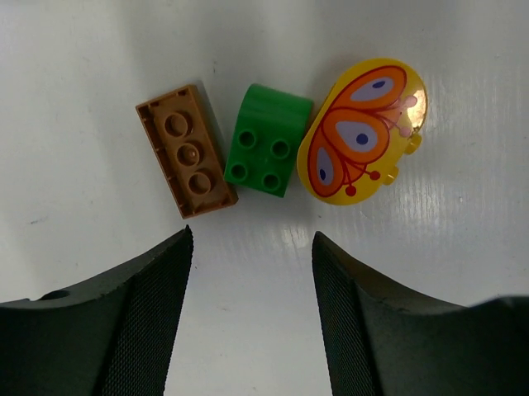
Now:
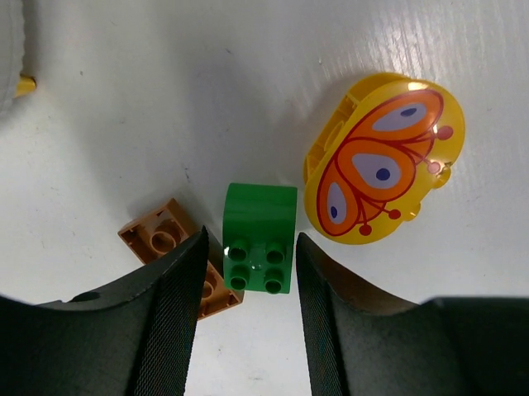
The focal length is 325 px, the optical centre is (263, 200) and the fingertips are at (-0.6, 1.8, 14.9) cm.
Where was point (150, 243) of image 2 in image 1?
[163, 125]
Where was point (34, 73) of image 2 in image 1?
out of view
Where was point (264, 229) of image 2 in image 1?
[276, 129]
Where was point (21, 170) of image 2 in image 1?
[60, 34]
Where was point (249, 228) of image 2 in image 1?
[261, 125]
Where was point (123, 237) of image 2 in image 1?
[139, 111]
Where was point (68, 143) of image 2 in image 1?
[113, 14]
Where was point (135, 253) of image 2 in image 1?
[147, 133]
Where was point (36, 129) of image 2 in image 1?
out of view
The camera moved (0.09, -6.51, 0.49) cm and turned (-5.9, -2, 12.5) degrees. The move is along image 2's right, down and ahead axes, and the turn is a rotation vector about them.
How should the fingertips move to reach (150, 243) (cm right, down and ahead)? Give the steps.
Match in image 1: (163, 125)
Lens distortion: small
With the camera's turn undone = (163, 125) rotated by (5.9, 2, -12.5) degrees = (155, 113)
Disparity in y = 113 − 243 = -130 px
Pixels from centre = 113 − 200 = -87 px
Depth = (focal length × move down − pixels from centre × move ahead) ÷ disparity = (325 × (-6.51) − (-87) × 0.49) ÷ (-130) = (-2115.75 − (-42.63)) ÷ (-130) = -2073.12 ÷ (-130) = 15.9 cm
Right of the camera = (x − centre x) × depth ÷ focal length = (150 − 263) × 15.9 ÷ 325 = -5.5 cm
Down from the camera = (y − centre y) × depth ÷ focal length = (243 − 200) × 15.9 ÷ 325 = 2.1 cm
Offset = (right, down, depth) − fingertips = (-5.5, 2.1, 15.9) − (-0.6, 1.8, 14.9) = (-4.9, 0.3, 1.0) cm
Would closing now pinch that exact spot? maybe
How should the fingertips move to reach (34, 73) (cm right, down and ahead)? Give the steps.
Match in image 1: out of view, so can't triangulate
Depth by eye ≈ 13.7 cm
Right of the camera ≈ -9.8 cm
Down from the camera ≈ -5.5 cm
Offset = (right, down, depth) − fingertips = (-9.8, -5.5, 13.7) − (-0.6, 1.8, 14.9) = (-9.2, -7.3, -1.2) cm
Would closing now pinch that exact spot? no
